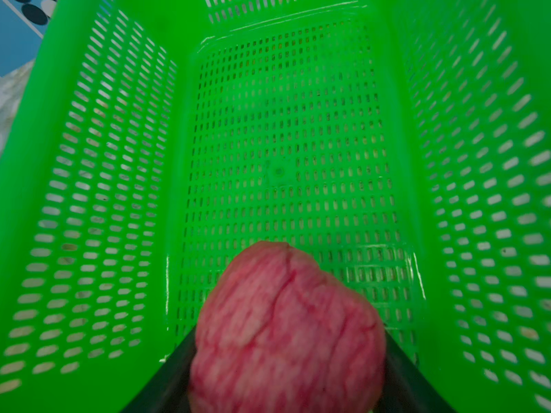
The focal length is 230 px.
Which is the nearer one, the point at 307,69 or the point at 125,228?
the point at 125,228

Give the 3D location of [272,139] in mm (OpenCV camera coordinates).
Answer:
(-1, -55, 198)

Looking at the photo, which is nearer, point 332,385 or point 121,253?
point 332,385

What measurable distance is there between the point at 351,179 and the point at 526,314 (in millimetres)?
110

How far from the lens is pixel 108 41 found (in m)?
0.173

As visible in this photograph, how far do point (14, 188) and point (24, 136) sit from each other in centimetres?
2.9

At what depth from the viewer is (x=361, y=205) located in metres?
0.166

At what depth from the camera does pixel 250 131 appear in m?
0.205

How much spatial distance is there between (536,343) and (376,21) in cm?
23.1

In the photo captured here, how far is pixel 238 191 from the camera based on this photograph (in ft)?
0.635

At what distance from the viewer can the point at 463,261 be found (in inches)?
4.73

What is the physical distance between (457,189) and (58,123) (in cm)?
23.4

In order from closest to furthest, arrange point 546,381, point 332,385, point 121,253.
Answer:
point 332,385, point 546,381, point 121,253

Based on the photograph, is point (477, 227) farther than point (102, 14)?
No

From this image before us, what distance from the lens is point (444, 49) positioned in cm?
12.8

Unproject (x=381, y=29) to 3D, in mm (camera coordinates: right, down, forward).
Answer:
(92, -144, 193)

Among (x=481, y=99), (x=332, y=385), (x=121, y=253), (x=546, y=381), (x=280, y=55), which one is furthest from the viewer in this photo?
(x=280, y=55)

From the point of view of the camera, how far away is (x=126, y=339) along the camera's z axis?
16.1 centimetres

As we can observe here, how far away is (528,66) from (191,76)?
252 mm

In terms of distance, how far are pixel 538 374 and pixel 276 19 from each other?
291 millimetres

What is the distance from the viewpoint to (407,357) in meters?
0.066

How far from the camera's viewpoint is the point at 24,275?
0.122 m

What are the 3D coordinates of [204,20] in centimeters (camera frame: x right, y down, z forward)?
(-7.1, -17.6, 23.0)
